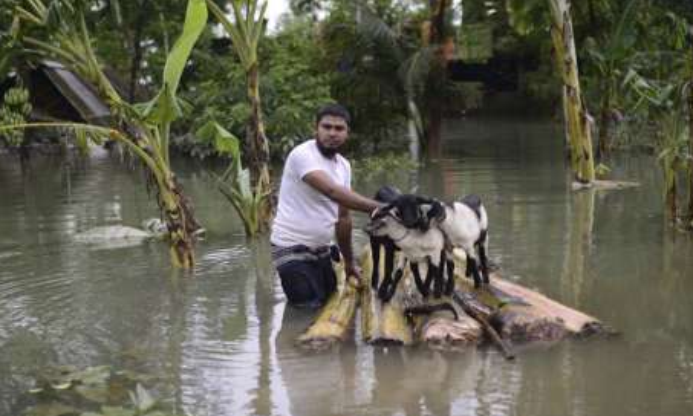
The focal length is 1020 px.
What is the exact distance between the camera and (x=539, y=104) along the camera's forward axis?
28.5m

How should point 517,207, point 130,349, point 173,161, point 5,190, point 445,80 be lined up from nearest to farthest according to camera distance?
point 130,349, point 517,207, point 5,190, point 445,80, point 173,161

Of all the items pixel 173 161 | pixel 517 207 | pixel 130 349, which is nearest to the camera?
pixel 130 349

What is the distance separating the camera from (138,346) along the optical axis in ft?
17.9

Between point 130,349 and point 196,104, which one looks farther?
point 196,104

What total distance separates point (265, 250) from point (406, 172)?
6.66 m

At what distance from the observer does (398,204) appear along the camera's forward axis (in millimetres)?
5071

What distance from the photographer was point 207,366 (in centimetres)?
508

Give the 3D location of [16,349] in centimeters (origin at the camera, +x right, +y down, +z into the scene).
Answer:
(-177, 76, 543)

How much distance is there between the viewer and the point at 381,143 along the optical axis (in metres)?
18.4

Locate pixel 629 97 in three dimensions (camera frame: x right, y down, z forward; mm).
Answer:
(4392, -1723, 15886)

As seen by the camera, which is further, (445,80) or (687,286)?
(445,80)

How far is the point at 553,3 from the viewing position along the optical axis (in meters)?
11.3

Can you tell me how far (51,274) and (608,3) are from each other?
10819 millimetres

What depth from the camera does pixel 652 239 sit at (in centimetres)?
851

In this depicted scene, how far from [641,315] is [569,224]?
145 inches

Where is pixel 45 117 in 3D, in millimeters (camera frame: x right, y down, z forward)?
(-6717, -2029, 22606)

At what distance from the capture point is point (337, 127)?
5.69m

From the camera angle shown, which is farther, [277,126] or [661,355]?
[277,126]

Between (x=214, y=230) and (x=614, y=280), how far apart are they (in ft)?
13.4

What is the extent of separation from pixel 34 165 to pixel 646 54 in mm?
10878

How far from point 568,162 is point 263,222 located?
701 centimetres

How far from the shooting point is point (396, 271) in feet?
18.2
